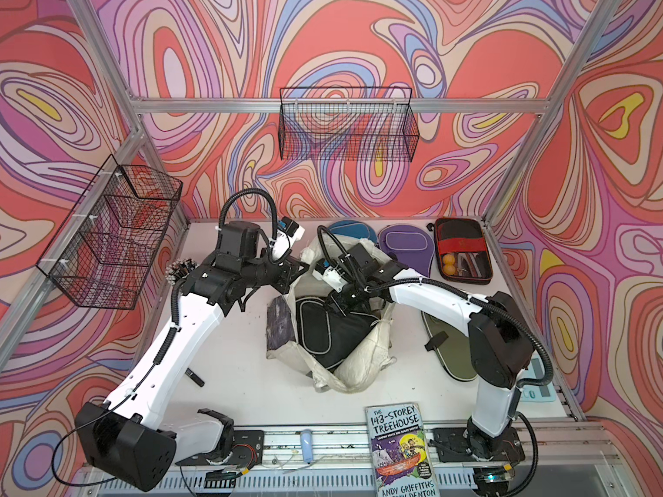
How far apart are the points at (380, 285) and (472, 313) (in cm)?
18.5
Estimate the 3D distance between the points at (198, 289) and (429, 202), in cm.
95.8
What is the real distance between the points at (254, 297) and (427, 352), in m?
0.53
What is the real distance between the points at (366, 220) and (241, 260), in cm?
78.5
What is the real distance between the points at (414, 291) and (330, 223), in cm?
64.2
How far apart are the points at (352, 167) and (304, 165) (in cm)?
16.5
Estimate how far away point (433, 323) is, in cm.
93.8
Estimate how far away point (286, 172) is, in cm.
110.2
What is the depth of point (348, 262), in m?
0.71
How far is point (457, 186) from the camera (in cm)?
115.4
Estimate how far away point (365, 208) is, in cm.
123.8
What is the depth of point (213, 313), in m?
0.48
